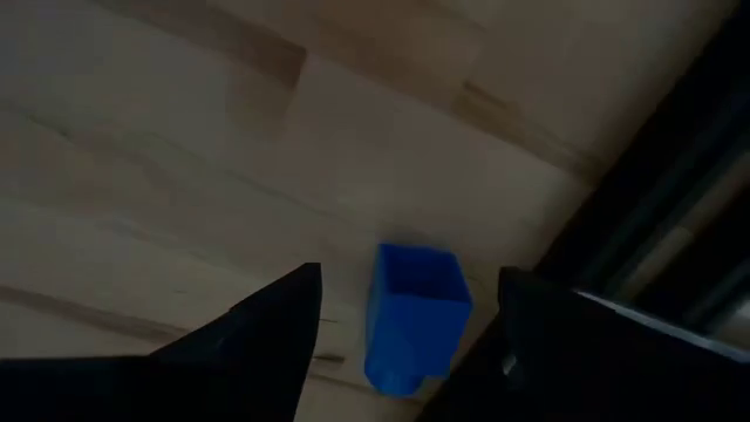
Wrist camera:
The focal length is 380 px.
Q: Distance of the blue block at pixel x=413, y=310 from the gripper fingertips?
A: approximately 3.0 cm
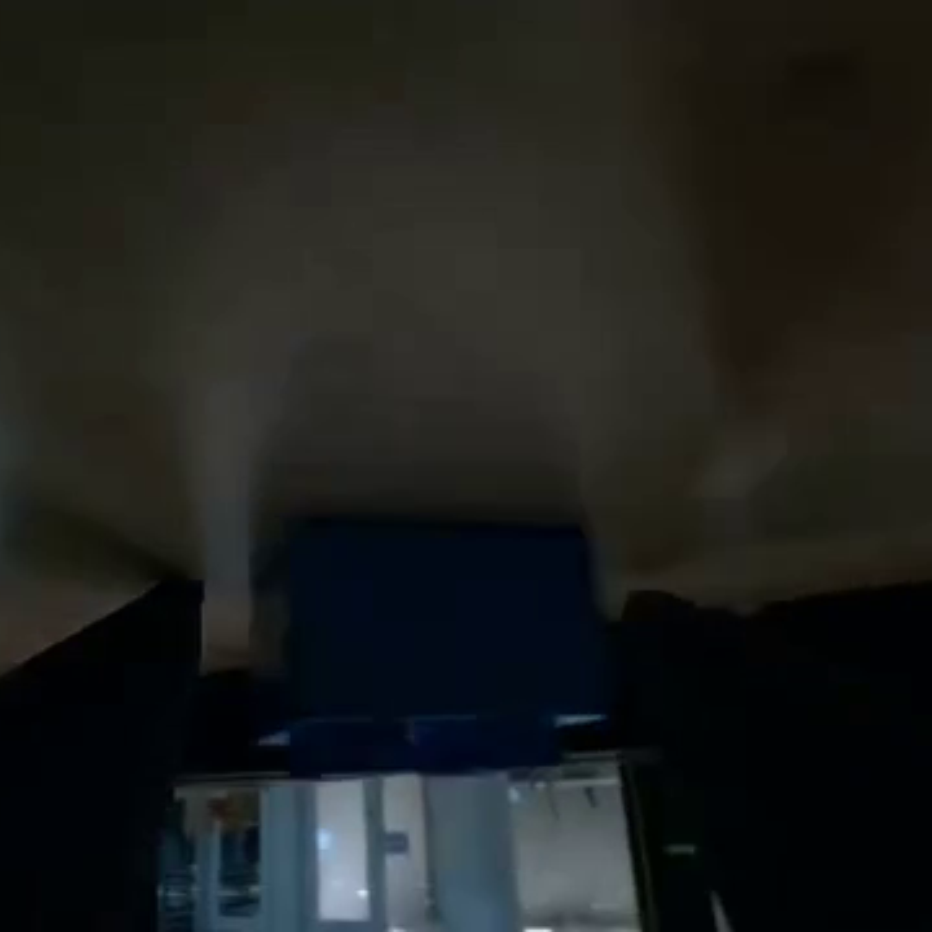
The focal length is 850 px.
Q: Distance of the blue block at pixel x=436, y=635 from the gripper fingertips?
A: approximately 2.3 cm
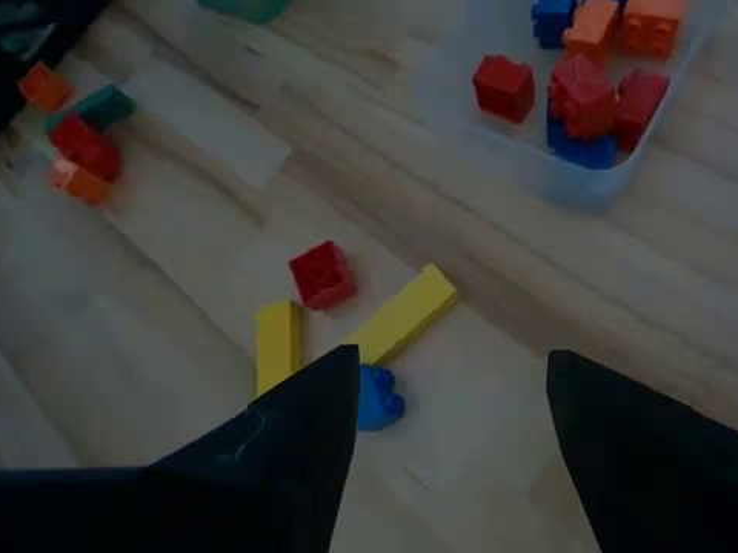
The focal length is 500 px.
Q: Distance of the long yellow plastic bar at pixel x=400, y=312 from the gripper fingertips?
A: approximately 18.7 cm
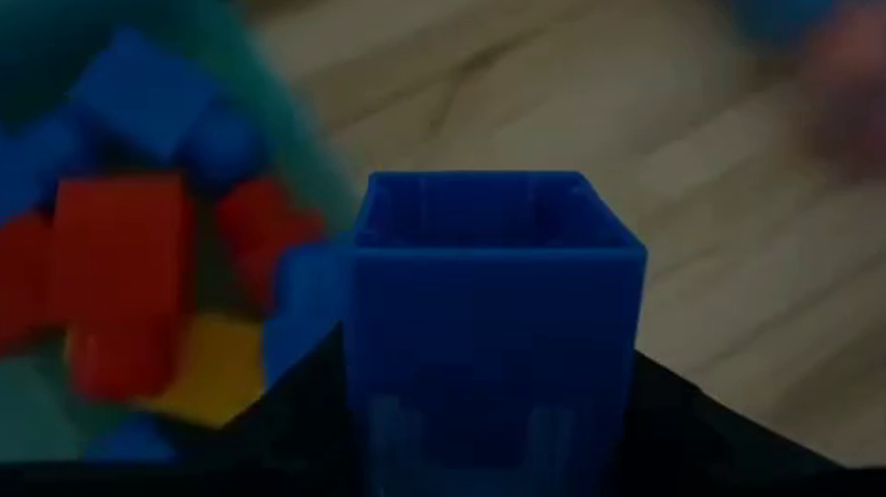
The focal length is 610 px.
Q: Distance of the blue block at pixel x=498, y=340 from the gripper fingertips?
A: approximately 4.4 cm
